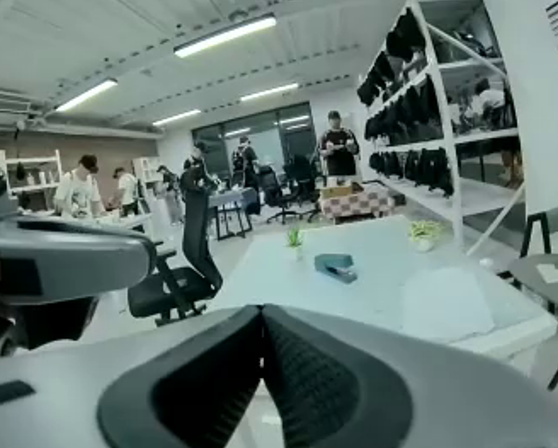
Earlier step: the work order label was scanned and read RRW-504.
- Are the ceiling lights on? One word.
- Yes
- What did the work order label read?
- The work order label read RRW-504.
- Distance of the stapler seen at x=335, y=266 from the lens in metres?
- Approximately 0.64 m.
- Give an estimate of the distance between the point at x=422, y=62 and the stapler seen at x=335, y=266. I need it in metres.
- ~1.66 m
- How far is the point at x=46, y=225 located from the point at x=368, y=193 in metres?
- 2.40 m or so.
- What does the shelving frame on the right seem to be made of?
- White-painted metal
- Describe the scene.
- A gripper points toward a pale table holding a teal stapler, two small green plants and a white sheet-like item. Behind it is a busy workroom with several people, office chairs and other tables. White shelving on the right holds rows of dark hanging items.
